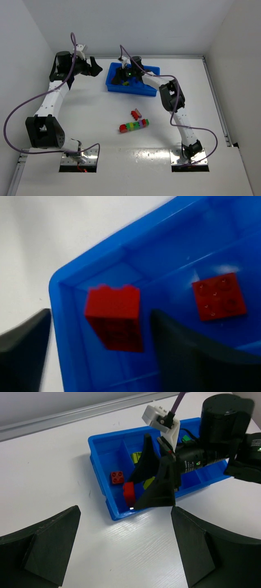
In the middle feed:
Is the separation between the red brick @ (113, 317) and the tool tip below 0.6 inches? Nope.
